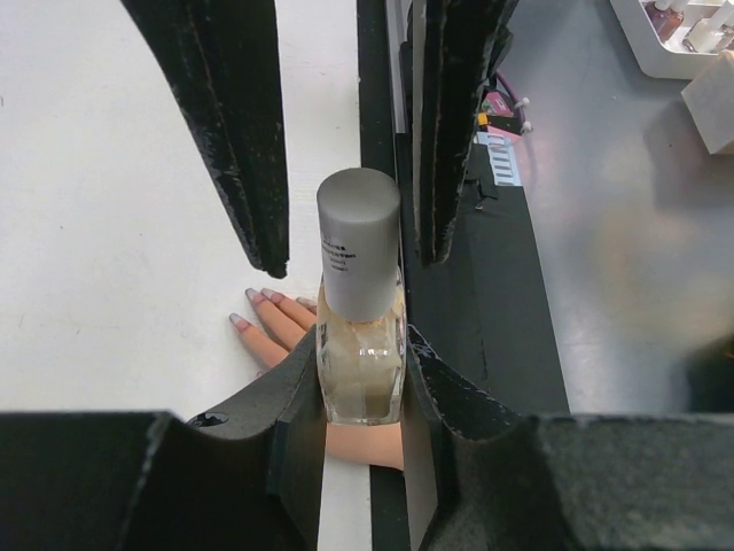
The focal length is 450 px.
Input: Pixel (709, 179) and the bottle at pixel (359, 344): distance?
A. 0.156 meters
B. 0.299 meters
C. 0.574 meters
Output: C.
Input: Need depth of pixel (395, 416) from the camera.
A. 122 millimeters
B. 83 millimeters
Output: A.
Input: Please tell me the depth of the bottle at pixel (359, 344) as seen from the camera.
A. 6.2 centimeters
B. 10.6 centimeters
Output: B.
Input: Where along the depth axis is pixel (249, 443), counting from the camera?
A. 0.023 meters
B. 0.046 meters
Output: B.
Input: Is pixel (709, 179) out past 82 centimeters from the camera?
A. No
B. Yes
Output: A.
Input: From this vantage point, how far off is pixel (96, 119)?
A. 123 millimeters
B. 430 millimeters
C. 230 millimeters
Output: B.
